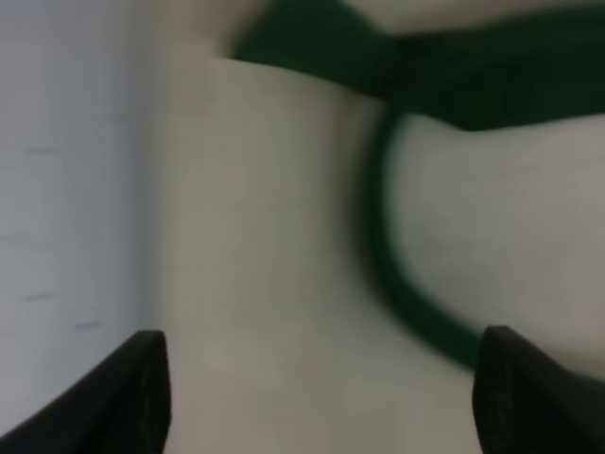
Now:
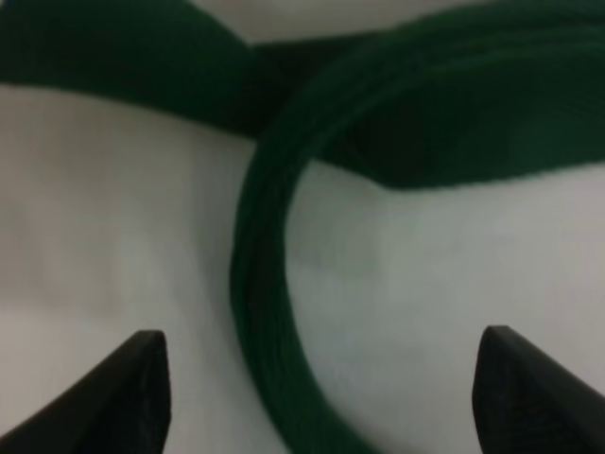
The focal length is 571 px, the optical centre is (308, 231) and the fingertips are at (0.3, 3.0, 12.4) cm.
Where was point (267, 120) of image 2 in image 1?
[387, 90]
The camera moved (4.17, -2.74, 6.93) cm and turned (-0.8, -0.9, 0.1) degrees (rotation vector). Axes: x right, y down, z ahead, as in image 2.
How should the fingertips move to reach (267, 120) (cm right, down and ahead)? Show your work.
Same point in image 1: (387, 90)
Lens distortion: small
Without the rotation = (387, 90) rotated by (0.8, 0.9, -0.1) degrees = (396, 81)
Disparity in x = 396 - 267 = 129 px
Pixels from centre = 396 - 308 = 88 px
Depth = (focal length * move right - pixels from centre * move ahead) / disparity = (571 * 4.17 - 88 * 6.93) / 129 = (2381.07 - 609.84) / 129 = 1771.23 / 129 = 13.7 cm
Right of the camera = (x - centre x) * depth / focal length = (267 - 308) * 13.7 / 571 = -1.0 cm
Down from the camera = (y - centre y) * depth / focal length = (120 - 231) * 13.7 / 571 = -2.7 cm
From the fingertips = (right, down, depth) - fingertips = (-1.0, -2.7, 13.7) - (0.3, 3.0, 12.4) = (-1.3, -5.7, 1.3) cm
Between the fingers? no
